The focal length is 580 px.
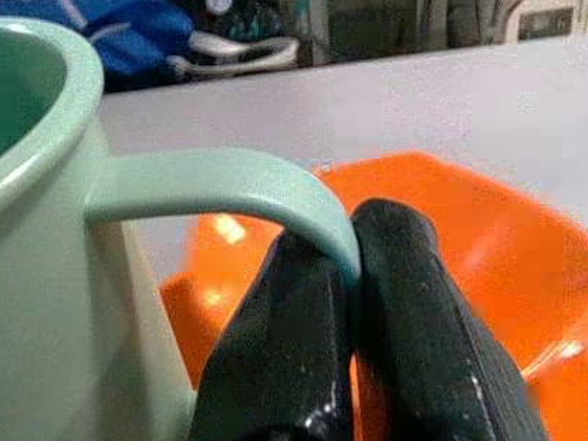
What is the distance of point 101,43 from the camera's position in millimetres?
749

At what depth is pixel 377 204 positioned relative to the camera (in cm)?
9.1

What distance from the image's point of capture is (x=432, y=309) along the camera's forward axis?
67 mm

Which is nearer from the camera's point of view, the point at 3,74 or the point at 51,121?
the point at 51,121

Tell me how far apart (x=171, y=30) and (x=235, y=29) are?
0.188 meters

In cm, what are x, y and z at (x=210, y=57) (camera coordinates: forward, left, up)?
(83.1, 12.2, 23.9)

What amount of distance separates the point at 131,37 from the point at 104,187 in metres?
0.755

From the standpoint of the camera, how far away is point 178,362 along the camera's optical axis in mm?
123

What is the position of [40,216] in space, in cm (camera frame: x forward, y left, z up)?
(7.1, 3.1, 0.1)

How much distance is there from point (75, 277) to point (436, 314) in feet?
0.158

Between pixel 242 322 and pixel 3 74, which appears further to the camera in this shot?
pixel 3 74

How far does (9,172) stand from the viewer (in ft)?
0.212

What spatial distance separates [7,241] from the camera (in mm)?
68

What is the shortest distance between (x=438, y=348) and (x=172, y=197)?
0.039 m

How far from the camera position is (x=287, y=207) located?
0.075m

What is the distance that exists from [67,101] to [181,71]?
0.760 meters

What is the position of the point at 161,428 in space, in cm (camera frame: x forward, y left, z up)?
(11.1, 2.5, -3.9)

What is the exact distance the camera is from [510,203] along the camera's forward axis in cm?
31.5

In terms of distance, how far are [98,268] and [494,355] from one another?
55 millimetres

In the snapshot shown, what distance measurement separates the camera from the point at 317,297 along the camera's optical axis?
0.232 feet
